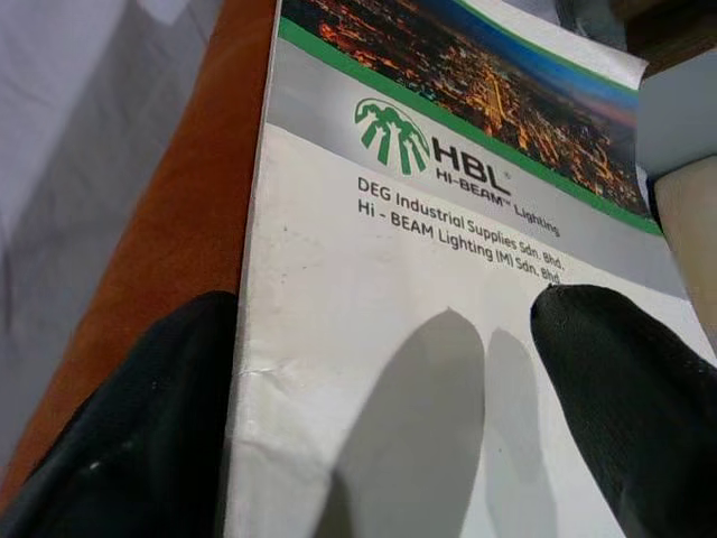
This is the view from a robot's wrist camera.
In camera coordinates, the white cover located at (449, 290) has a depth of 11.5 cm.
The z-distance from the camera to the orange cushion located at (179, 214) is 12.3 cm.
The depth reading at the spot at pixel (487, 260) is 12.9 cm.
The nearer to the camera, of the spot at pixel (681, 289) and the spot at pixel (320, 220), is the spot at pixel (320, 220).
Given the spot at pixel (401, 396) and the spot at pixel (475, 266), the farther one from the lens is the spot at pixel (475, 266).
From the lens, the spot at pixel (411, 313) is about 10.5 cm away.
